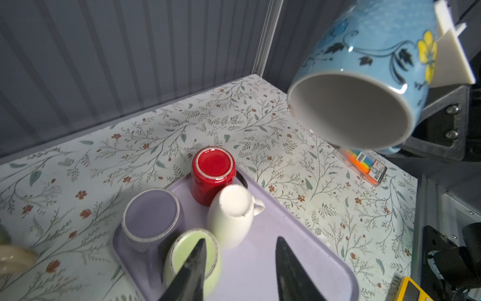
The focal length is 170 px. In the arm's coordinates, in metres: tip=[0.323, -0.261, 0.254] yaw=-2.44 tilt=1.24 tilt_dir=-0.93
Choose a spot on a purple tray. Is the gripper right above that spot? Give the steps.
Purple tray: at (248, 281)
Where the gripper would land: (213, 298)
Offset right in the picture ≈ 0.056 m
Offset up in the picture ≈ 0.021 m
Picture right, in the arm's axes = (cos(yaw), sin(yaw)) = (cos(-2.44), sin(-2.44)) = (-0.764, -0.645)
Picture up, in the arm's axes = (-sin(yaw), cos(yaw)) = (0.645, -0.764)
Move = offset right × picture right + offset up × picture up = 0.056 × (-0.764, -0.645) + 0.021 × (0.645, -0.764) = (-0.029, -0.052) m
Target = tip + move = (0.323, -0.261) + (-0.029, -0.052) = (0.294, -0.313) m
Length of the move = √((-0.029)² + (-0.052)²) = 0.060 m
Lined up (within 0.02 m)? 0.060 ≥ 0.02, so no
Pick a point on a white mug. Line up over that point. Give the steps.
White mug: at (233, 210)
Where the gripper would land: (213, 298)
Offset right in the picture ≈ 0.013 m
Offset up in the picture ≈ 0.086 m
Picture right, in the arm's axes = (cos(yaw), sin(yaw)) = (cos(-2.44), sin(-2.44)) = (-0.764, -0.645)
Picture up, in the arm's axes = (-sin(yaw), cos(yaw)) = (0.645, -0.764)
Move = offset right × picture right + offset up × picture up = 0.013 × (-0.764, -0.645) + 0.086 × (0.645, -0.764) = (0.046, -0.074) m
Target = tip + move = (0.323, -0.261) + (0.046, -0.074) = (0.369, -0.335) m
Length of the move = √(0.046² + (-0.074)²) = 0.087 m
Lined up to begin with (within 0.02 m)? 0.087 ≥ 0.02, so no
